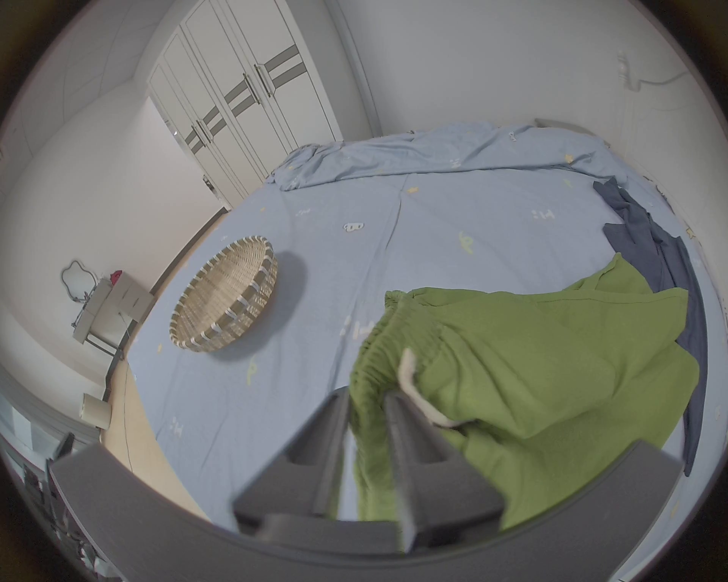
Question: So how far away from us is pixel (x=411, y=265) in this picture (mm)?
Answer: 321 mm.

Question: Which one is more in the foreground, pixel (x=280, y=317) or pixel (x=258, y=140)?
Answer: Pixel (x=280, y=317).

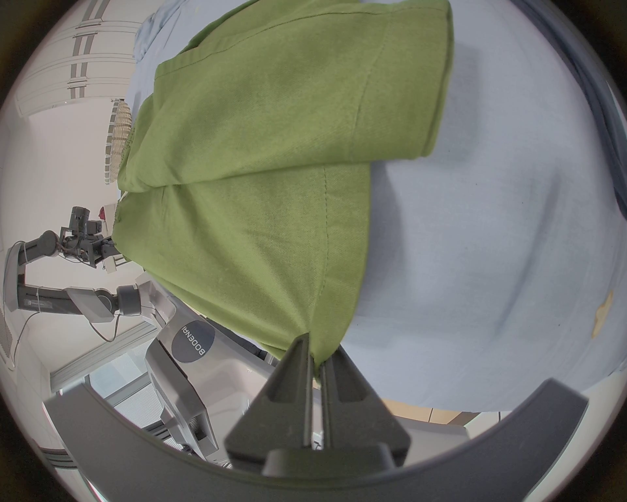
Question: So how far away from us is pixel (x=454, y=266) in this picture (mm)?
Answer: 61 mm.

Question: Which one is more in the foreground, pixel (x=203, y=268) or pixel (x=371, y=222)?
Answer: Pixel (x=371, y=222).

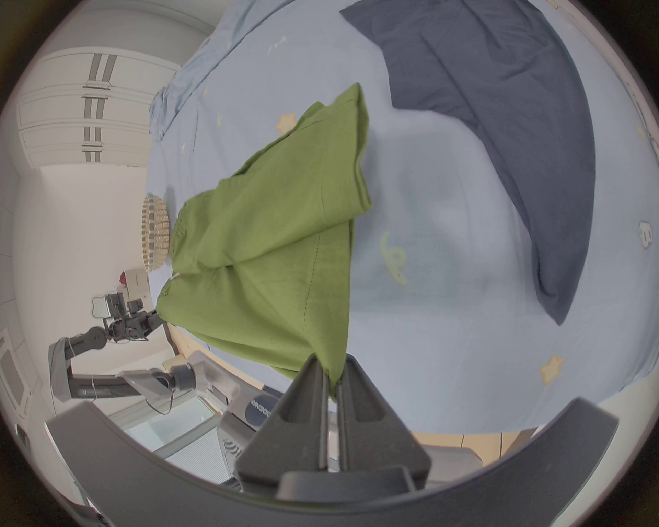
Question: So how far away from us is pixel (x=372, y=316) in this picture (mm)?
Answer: 178 mm.

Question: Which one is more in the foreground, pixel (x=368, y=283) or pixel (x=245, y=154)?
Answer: Pixel (x=368, y=283).

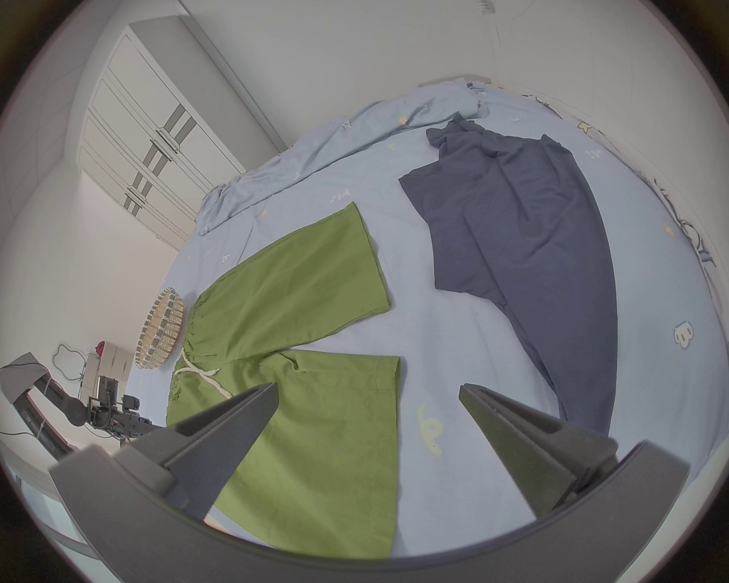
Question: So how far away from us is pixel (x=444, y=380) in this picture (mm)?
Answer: 182 mm.

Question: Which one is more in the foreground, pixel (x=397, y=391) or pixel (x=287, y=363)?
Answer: Pixel (x=397, y=391).

